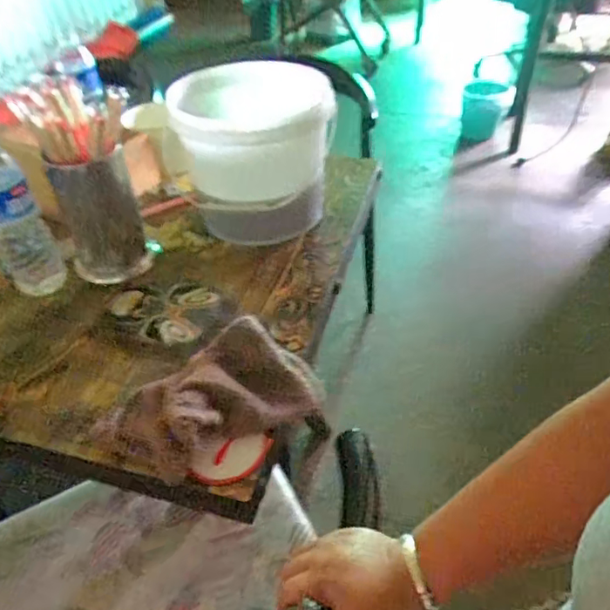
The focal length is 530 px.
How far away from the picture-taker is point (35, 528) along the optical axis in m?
0.770

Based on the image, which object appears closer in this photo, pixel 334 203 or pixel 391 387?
pixel 334 203

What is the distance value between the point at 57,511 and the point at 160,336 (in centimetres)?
35.1

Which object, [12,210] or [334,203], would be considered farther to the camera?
[334,203]

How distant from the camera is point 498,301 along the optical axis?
1960 mm

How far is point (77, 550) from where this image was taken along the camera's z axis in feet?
2.471

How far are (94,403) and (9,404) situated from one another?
97 mm

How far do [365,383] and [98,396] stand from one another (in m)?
1.198

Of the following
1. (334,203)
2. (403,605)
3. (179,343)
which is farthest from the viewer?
(334,203)

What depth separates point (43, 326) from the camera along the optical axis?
0.710m

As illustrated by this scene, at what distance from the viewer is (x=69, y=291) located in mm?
748

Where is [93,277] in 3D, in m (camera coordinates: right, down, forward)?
(-0.303, -0.039, 0.761)

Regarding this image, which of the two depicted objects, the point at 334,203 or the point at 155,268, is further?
the point at 334,203

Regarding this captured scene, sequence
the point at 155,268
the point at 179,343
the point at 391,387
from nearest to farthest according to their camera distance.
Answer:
the point at 179,343 → the point at 155,268 → the point at 391,387

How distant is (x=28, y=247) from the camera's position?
2.284 feet

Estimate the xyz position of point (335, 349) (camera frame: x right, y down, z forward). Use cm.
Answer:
(9.6, 14.3, 169.7)

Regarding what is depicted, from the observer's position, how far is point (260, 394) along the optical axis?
0.561 metres

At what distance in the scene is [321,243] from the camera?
788 millimetres

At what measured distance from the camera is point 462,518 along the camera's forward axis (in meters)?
0.398

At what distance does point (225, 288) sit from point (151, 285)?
109 millimetres

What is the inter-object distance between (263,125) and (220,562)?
0.676 metres

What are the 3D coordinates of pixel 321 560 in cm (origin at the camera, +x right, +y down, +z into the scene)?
(1.2, 18.7, 38.9)

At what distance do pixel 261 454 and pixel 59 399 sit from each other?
248 mm
